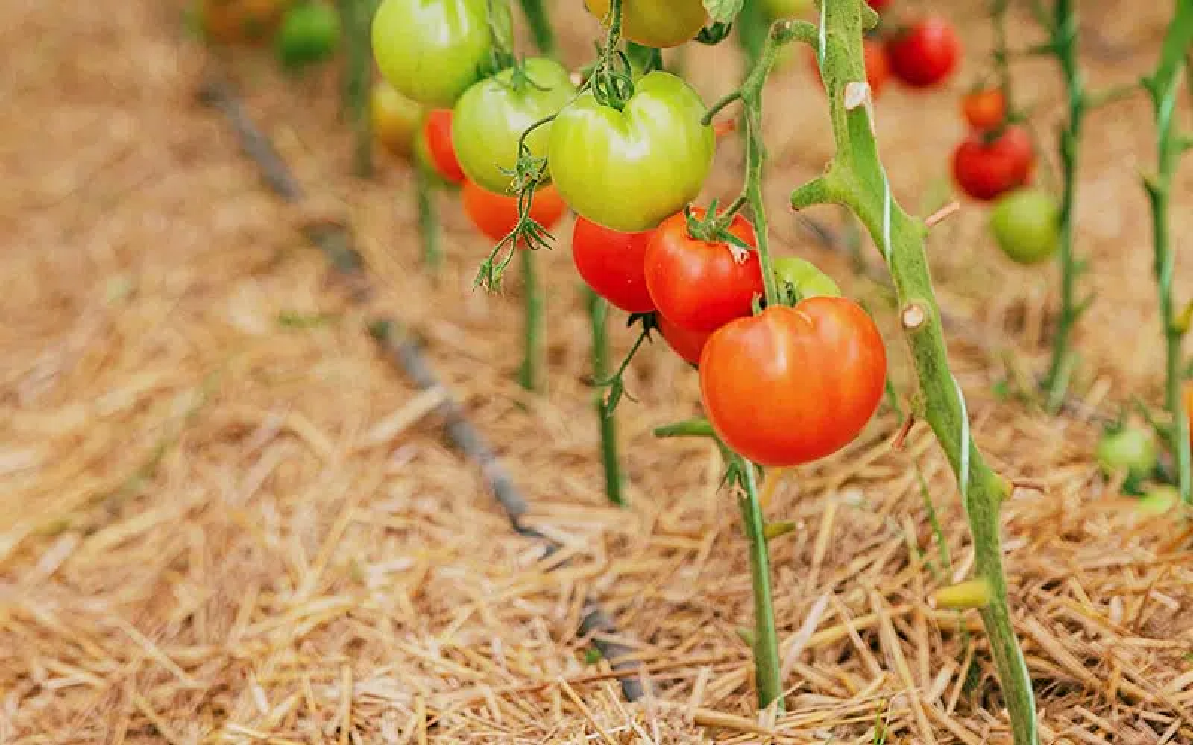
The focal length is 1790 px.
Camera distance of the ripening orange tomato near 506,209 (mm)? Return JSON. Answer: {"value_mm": 1051}
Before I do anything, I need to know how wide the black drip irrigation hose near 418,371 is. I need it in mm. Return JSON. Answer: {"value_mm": 16}
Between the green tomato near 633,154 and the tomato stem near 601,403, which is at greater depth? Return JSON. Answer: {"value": "tomato stem"}
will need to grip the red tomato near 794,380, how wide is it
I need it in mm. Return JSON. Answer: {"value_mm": 89}
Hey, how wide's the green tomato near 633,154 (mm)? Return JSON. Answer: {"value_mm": 81}
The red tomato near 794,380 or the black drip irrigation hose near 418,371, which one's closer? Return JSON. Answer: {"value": "red tomato"}
